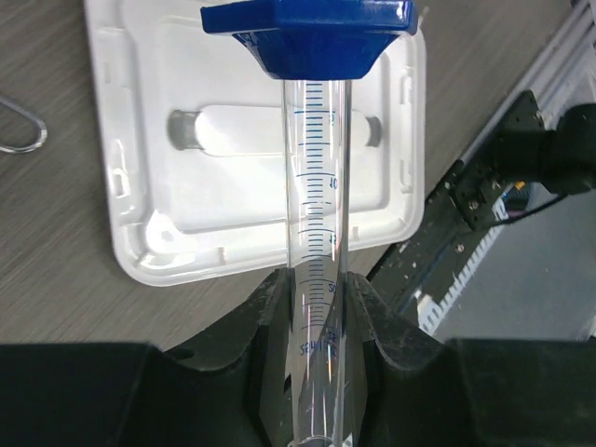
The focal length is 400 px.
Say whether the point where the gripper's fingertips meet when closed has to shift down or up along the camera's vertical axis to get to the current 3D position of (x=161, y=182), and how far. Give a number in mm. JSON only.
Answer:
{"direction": "up", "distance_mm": 48}

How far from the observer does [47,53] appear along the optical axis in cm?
25.4

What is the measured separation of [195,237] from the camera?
0.308 meters

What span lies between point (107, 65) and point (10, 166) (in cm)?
8.5

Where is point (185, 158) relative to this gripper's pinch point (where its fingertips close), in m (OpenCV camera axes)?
(-0.088, -0.066, 0.152)

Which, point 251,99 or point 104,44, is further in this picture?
point 251,99

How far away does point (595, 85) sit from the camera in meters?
0.617

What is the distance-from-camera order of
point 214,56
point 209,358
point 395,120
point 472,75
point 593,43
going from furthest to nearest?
point 593,43 → point 472,75 → point 395,120 → point 214,56 → point 209,358

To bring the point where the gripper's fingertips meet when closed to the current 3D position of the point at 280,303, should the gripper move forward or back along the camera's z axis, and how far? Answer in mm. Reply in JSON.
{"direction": "back", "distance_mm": 30}

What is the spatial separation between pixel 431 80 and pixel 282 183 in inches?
8.46

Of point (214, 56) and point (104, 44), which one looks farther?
point (214, 56)

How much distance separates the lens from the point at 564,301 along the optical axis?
64.5cm

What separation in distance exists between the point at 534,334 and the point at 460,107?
387 millimetres

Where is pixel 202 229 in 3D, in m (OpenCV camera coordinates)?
(-0.073, 0.005, 0.313)

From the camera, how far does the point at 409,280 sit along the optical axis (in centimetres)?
44.3

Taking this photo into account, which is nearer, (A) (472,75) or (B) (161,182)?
(B) (161,182)

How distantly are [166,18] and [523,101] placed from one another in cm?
44.4

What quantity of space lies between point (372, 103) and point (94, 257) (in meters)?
0.273

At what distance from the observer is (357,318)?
94 mm

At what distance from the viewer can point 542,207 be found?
0.477m

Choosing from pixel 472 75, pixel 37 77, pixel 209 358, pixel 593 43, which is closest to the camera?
pixel 209 358

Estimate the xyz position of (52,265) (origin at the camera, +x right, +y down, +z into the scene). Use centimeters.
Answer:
(-15.9, 2.8, 26.9)

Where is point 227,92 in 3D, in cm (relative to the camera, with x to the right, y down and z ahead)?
(-5.3, -10.0, 31.2)

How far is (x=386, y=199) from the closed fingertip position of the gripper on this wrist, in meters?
0.272

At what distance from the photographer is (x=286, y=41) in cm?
9.0

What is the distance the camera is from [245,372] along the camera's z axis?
0.068 m

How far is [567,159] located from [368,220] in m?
0.214
